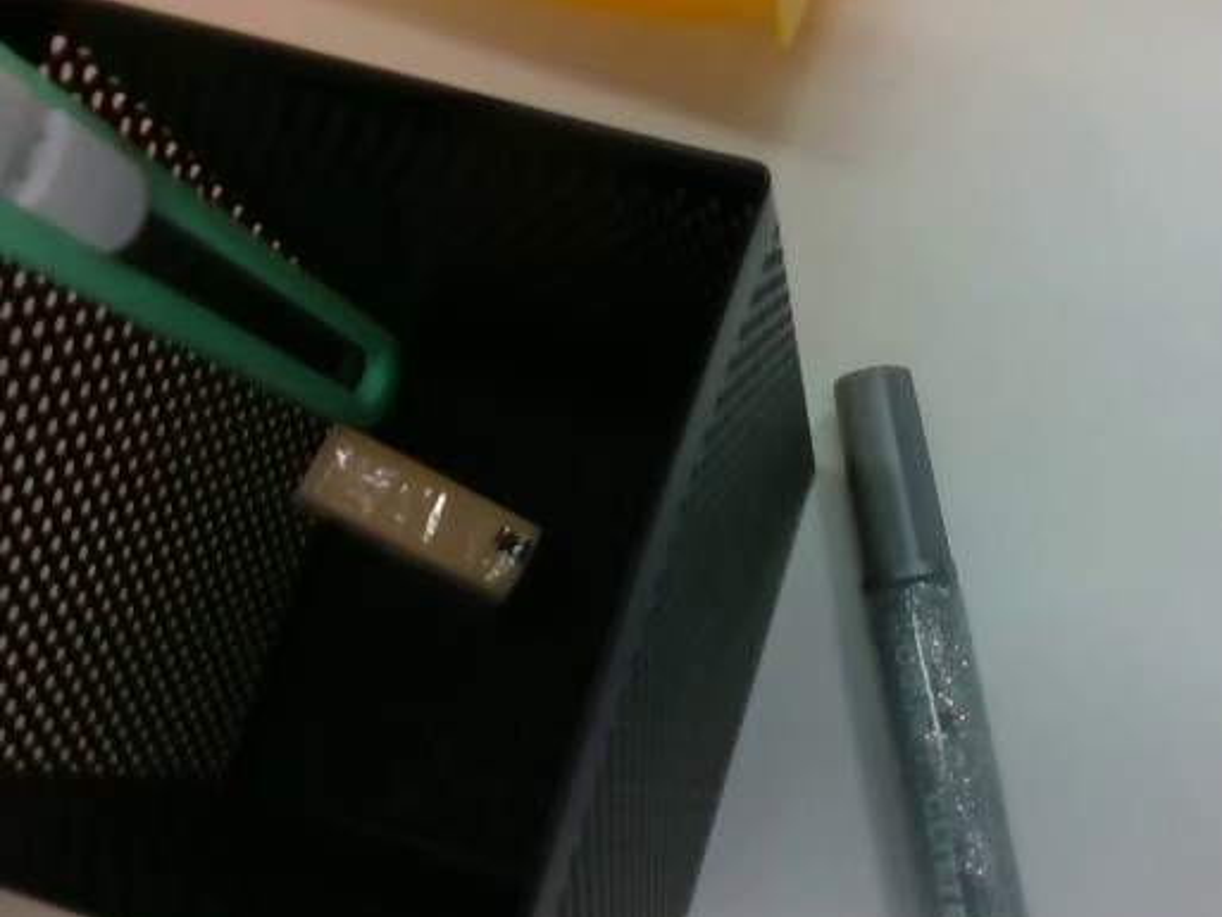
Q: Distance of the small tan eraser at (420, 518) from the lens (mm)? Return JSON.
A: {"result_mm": 199}
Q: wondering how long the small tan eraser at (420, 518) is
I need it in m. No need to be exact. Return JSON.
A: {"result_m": 0.03}
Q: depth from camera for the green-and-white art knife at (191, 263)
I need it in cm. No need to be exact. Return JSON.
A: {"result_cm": 16}
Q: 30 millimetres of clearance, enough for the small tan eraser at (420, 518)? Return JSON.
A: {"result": true}
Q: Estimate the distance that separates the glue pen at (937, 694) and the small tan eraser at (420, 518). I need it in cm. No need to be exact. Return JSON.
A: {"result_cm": 8}
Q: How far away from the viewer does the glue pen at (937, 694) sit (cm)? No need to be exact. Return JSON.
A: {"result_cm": 21}
